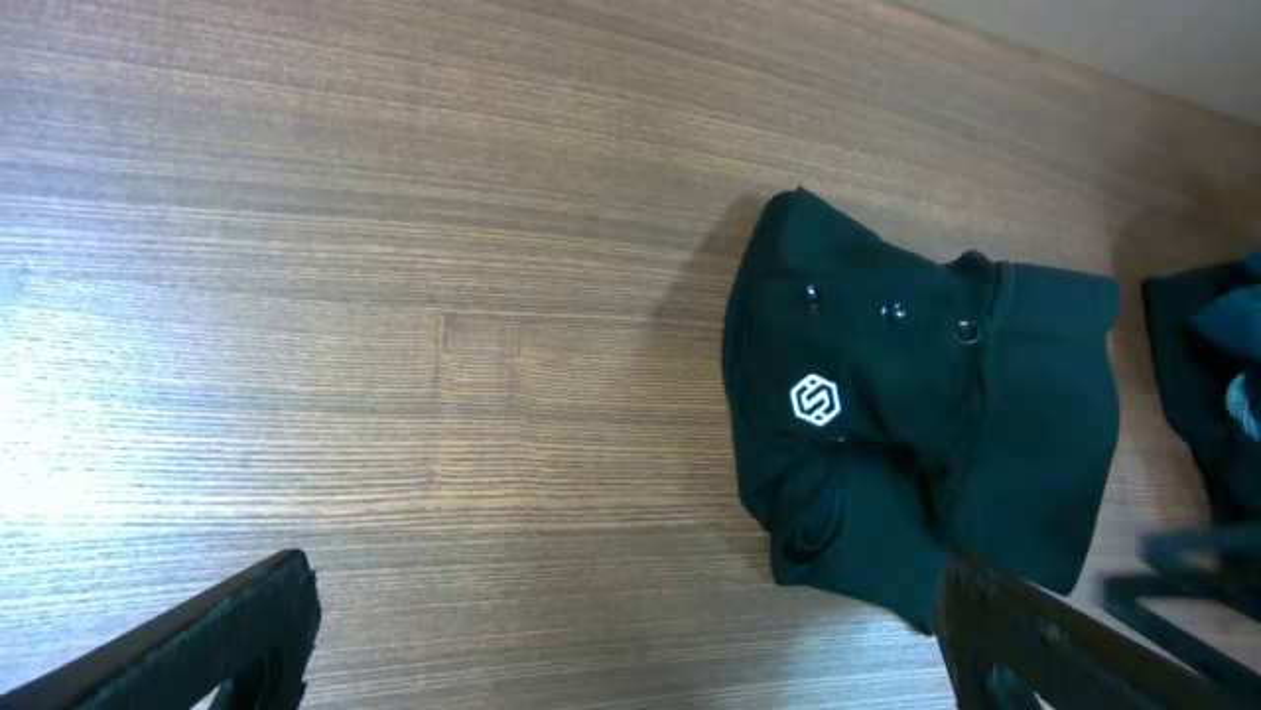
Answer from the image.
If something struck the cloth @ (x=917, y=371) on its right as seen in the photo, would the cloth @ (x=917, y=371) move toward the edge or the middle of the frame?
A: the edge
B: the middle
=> B
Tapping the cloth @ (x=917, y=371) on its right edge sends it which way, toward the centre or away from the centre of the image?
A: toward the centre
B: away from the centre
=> A
